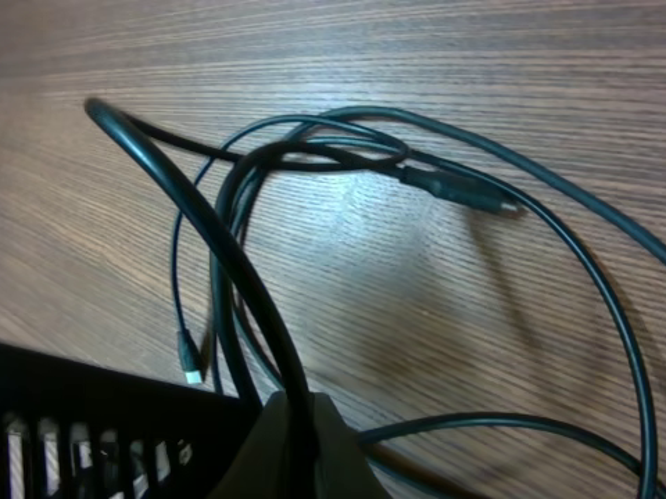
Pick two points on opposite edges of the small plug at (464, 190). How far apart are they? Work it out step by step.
Physical size ≈ 4.4 cm
Edge pixels: (402, 173), (518, 206)
Apparent size = sqrt((518 - 402)^2 + (206 - 173)^2) = 121 px
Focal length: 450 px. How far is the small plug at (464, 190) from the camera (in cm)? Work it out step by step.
Distance = focal length * physical size / apparent size = 450 * 4.4 / 121 = 16.4 cm
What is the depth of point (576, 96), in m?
0.149
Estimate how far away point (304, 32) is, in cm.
21.8
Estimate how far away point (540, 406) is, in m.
0.144
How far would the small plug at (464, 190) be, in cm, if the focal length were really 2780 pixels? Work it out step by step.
Distance = focal length * physical size / apparent size = 2780 * 4.4 / 121 = 101.1 cm
